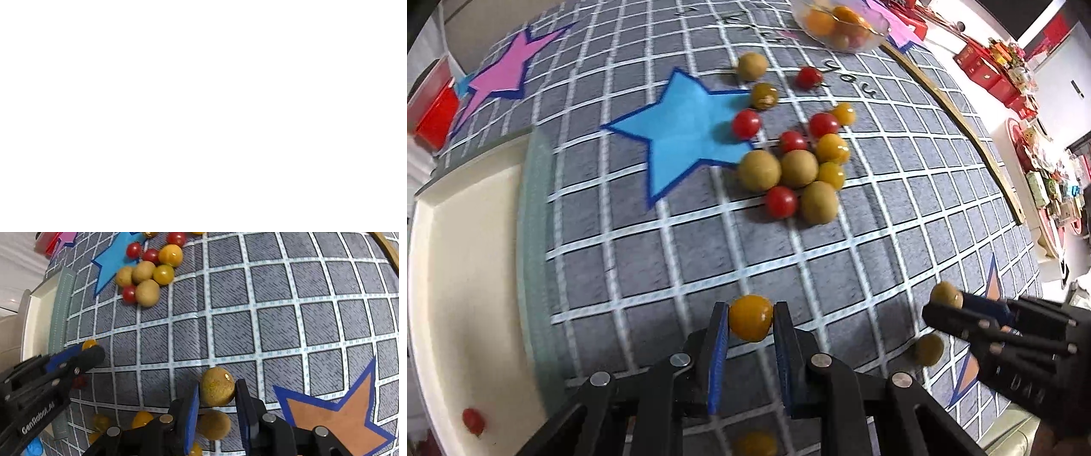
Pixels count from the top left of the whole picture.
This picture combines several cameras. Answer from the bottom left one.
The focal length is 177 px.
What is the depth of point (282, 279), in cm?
14.7
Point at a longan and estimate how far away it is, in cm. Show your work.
Location: (217, 386)
Opposite edges: (216, 366), (218, 407)
Apparent span = sqrt((218 - 216)^2 + (407 - 366)^2) = 41 px
Real span: about 2.7 cm
Depth = focal length * real span / apparent span = 177 * 2.7 / 41 = 11.7 cm
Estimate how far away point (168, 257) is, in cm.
15.5
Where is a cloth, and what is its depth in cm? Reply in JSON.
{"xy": [278, 288], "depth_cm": 14.7}
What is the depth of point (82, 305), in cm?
20.4
